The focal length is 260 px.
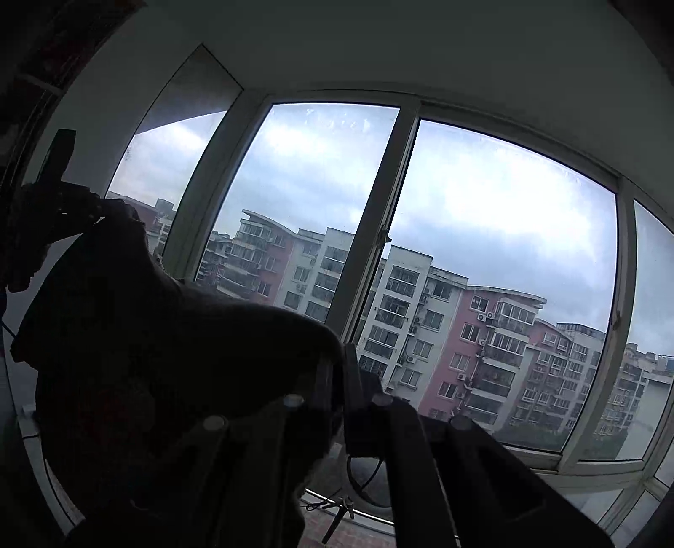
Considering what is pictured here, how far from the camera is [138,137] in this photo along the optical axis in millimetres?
665

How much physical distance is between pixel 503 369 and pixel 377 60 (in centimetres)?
105.6

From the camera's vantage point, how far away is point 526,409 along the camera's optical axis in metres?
0.555

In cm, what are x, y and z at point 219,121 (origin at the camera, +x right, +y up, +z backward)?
(-50.4, 68.2, -88.0)

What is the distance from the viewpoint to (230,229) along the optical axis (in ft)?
2.820

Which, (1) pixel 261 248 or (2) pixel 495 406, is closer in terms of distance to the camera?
(2) pixel 495 406

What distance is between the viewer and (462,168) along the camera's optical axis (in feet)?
2.231

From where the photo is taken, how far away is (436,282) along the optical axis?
68.0 cm

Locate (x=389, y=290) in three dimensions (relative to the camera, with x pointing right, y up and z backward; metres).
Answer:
(0.148, -0.027, -0.713)

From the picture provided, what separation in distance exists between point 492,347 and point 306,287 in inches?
22.49

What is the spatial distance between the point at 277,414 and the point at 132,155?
3.603 ft

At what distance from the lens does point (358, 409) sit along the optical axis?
0.252 feet

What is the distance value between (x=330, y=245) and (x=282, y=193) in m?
0.254

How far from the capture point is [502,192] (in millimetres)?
640

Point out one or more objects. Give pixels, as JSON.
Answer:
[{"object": "shirt", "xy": [169, 346]}]

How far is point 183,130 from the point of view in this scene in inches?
30.92
